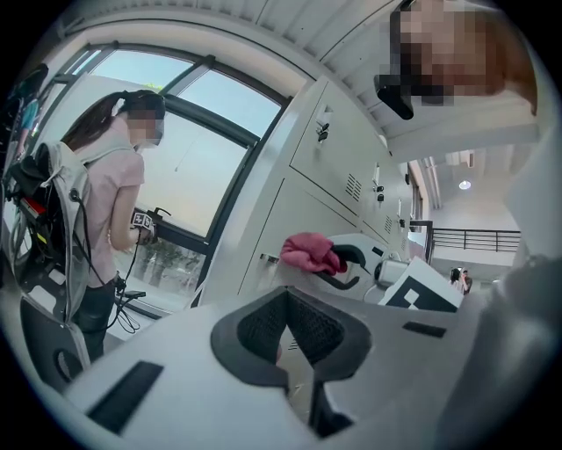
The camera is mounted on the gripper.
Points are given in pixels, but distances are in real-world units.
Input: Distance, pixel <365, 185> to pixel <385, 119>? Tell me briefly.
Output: approx 161.3 centimeters
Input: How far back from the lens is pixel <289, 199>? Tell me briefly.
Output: Roughly 25.9 centimeters.
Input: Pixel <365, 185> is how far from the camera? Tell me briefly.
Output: 39.1 centimeters.
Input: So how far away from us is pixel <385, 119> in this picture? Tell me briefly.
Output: Roughly 109.4 centimeters.
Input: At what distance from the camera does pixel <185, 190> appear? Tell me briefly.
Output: Roughly 74.9 centimeters.
